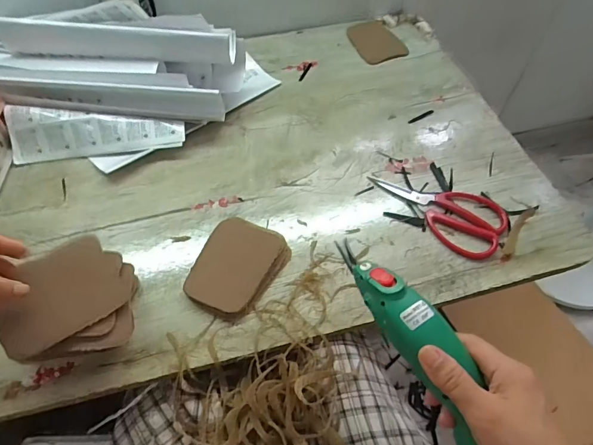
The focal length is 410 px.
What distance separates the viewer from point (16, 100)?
624mm

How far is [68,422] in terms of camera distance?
2.567 ft

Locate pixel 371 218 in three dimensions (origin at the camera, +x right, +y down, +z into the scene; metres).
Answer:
(0.103, -0.005, 0.565)

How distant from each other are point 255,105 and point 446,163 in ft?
1.08

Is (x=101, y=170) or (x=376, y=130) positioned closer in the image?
(x=101, y=170)

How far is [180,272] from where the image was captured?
50.9cm

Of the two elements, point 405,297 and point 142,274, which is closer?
point 405,297

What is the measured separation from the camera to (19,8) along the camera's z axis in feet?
2.49

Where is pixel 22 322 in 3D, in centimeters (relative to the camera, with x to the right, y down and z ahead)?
(-25.6, 9.4, 38.3)

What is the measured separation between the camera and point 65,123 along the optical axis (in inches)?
23.93

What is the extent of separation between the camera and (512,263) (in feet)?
1.72

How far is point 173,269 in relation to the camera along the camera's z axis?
0.51m

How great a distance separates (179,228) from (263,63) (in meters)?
0.39

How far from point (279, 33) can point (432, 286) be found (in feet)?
2.00

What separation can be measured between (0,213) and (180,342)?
0.33 metres

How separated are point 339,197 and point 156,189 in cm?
26.4

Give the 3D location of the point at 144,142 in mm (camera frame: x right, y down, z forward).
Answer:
(-227, -119, 610)

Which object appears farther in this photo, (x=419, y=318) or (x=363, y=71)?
(x=363, y=71)

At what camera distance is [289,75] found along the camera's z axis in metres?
0.75

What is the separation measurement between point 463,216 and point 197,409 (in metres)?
0.41

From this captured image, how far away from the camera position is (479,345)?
32.1cm

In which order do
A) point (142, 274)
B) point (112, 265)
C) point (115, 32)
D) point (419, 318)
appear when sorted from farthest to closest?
point (115, 32)
point (142, 274)
point (112, 265)
point (419, 318)

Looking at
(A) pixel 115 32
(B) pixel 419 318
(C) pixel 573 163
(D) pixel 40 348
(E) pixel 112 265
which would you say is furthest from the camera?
(C) pixel 573 163
